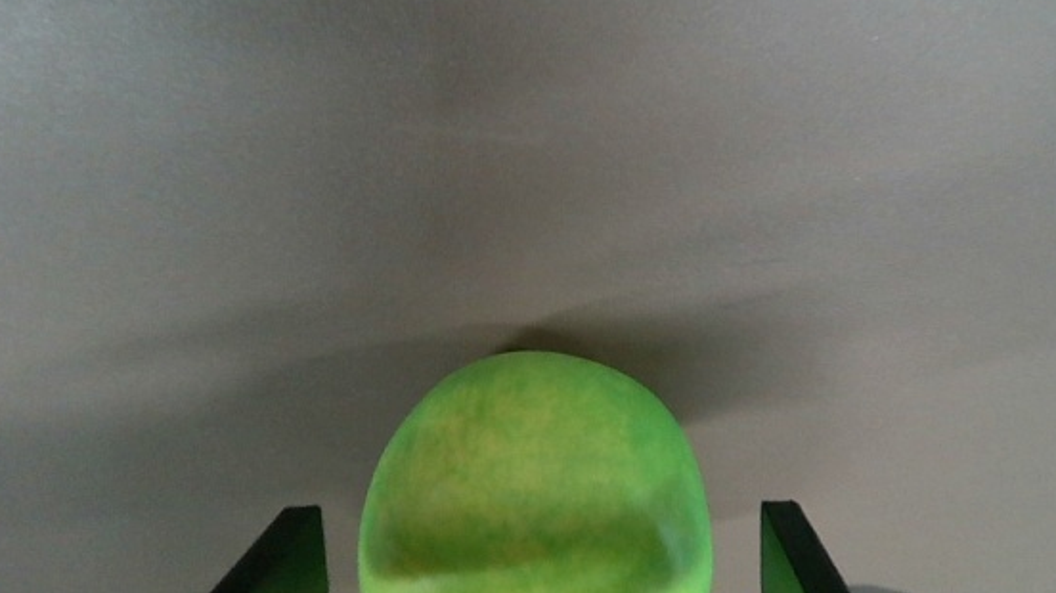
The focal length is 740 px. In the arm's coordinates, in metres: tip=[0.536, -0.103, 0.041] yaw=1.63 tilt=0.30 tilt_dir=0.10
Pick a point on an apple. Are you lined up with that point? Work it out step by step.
Apple: at (534, 546)
Where the gripper would land: (542, 517)
Offset right in the picture ~ -0.001 m
Offset up in the picture ~ 0.008 m (measured in the arm's xy plane; from this camera angle, the point appears below the landing spot)
Picture right, in the arm's axes = (cos(yaw), sin(yaw)) = (cos(1.63), sin(1.63)) = (-0.059, 0.998)
Picture up, in the arm's axes = (-sin(yaw), cos(yaw)) = (-0.998, -0.059)
Move = offset right * picture right + offset up * picture up = -0.001 * (-0.059, 0.998) + 0.008 * (-0.998, -0.059) = (-0.008, -0.001) m
Goal = tip + move = (0.536, -0.103) + (-0.008, -0.001) = (0.528, -0.104) m
Distance to move = sqrt((-0.008)**2 + (-0.001)**2) = 0.008 m
Lined up (within 0.02 m)? 0.008 < 0.02, so yes
